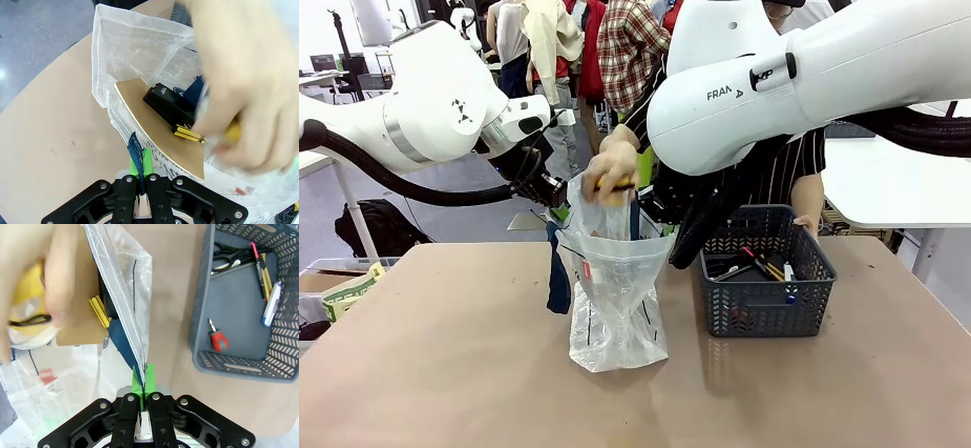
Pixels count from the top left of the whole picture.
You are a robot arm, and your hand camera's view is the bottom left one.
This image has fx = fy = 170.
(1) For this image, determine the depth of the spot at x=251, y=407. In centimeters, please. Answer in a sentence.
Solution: The camera is separated from the spot at x=251, y=407 by 38.8cm.
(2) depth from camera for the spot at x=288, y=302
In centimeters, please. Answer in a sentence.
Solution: The distance from the camera to the spot at x=288, y=302 is 30.5cm.
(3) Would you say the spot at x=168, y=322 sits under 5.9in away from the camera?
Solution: No.
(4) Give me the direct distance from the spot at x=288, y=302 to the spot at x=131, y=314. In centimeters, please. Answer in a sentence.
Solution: The direct distance between the spot at x=288, y=302 and the spot at x=131, y=314 works out to 39.8cm.
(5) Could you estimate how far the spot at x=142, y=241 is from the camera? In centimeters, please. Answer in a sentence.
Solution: The spot at x=142, y=241 is at a depth of 33.6cm.
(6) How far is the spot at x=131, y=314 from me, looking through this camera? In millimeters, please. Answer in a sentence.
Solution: The estimated depth of the spot at x=131, y=314 from the camera is 121mm.
